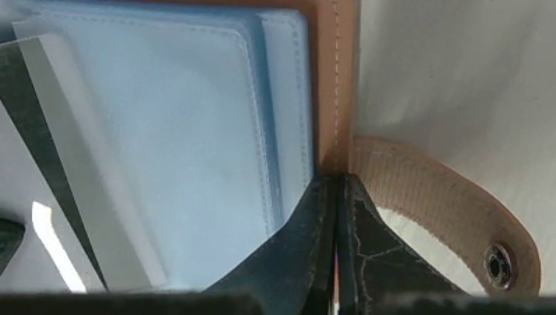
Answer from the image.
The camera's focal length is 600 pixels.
Input: Report the depth value at the surface at (63,46). Reply in plain English.
Output: Maybe 13.4 centimetres.
Input: Report the depth value at the surface at (435,124). Reply in plain English.
Output: Maybe 13.9 centimetres.
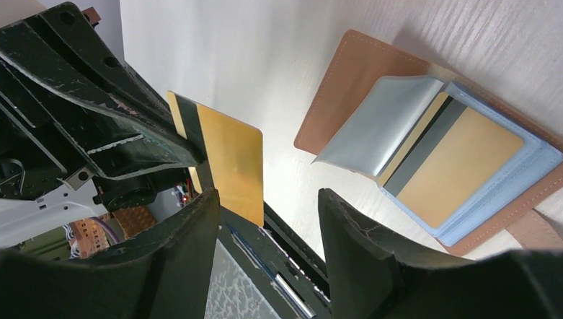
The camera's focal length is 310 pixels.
Input: Report the depth value at the surface at (396,102). Reply in plain English.
Output: Maybe 21.6 centimetres.
Input: Report the depth value at the surface at (173,291). Reply in plain English.
Output: Maybe 7.9 centimetres.
